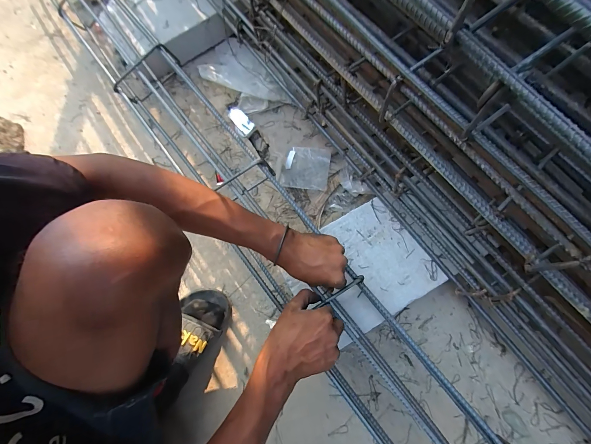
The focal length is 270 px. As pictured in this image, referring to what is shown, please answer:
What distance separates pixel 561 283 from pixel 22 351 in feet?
1.568

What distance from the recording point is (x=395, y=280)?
49.3cm

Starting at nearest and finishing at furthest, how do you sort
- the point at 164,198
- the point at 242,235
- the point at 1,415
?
the point at 1,415, the point at 164,198, the point at 242,235

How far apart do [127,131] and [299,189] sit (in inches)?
17.94

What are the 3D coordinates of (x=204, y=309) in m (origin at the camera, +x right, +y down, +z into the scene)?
(-0.170, 0.165, 0.514)

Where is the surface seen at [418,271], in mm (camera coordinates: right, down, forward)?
(223, 89, 496)

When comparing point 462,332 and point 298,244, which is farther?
point 462,332

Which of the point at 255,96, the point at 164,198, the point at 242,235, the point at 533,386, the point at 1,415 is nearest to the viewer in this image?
the point at 1,415

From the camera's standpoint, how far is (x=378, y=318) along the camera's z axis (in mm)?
470

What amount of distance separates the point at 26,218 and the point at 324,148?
55.0 centimetres

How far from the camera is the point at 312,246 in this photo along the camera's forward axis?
1.249ft

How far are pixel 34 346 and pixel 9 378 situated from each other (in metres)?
0.036

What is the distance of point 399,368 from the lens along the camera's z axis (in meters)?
0.513

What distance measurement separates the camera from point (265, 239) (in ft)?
1.178

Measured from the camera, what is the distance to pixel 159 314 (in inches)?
9.27

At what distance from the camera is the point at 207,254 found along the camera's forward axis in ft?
1.929

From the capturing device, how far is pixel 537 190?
0.232 meters

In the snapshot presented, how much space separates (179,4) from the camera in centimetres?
67.6

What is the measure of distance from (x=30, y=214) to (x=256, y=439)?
0.295 m

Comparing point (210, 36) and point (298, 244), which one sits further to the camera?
point (210, 36)

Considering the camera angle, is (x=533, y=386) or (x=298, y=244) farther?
(x=533, y=386)

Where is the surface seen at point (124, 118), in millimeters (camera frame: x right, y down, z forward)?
(-427, -258, 680)

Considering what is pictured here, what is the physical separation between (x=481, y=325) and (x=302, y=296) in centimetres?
39.1
